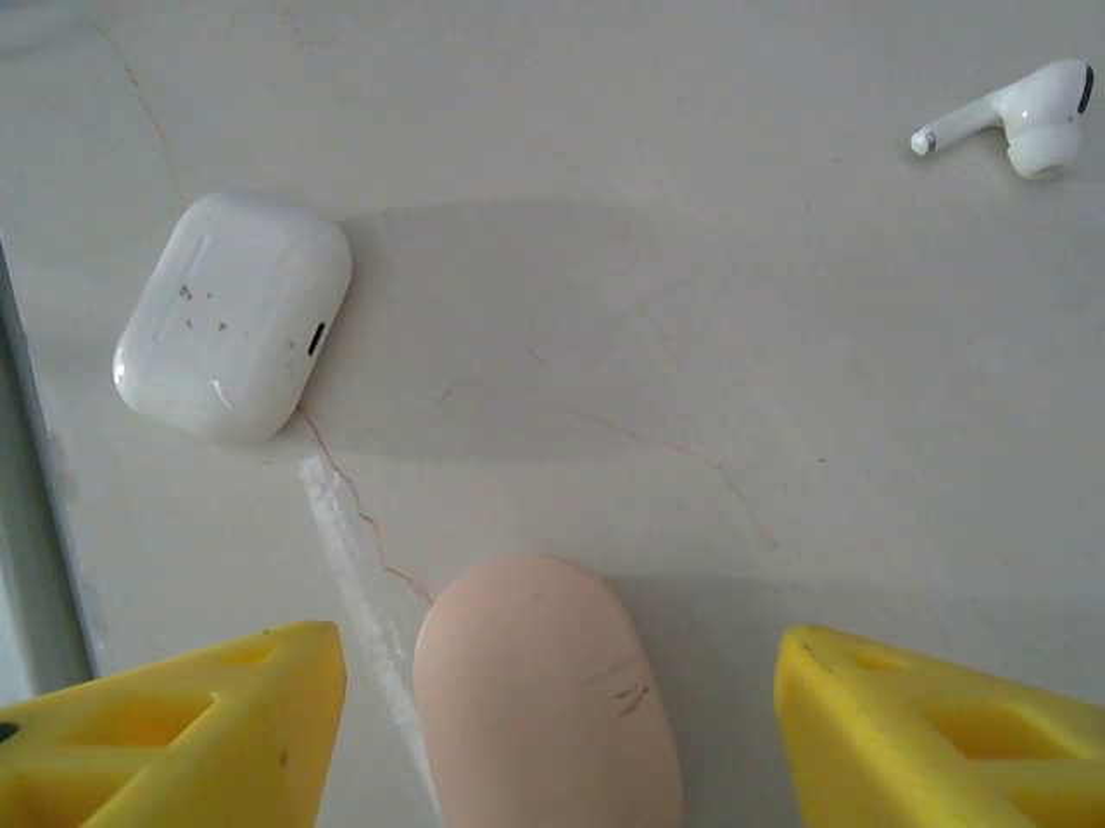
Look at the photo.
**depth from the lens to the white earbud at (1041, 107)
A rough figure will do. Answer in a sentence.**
The distance between the lens and the white earbud at (1041, 107) is 0.14 m.

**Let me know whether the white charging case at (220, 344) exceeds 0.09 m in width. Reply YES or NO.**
NO.

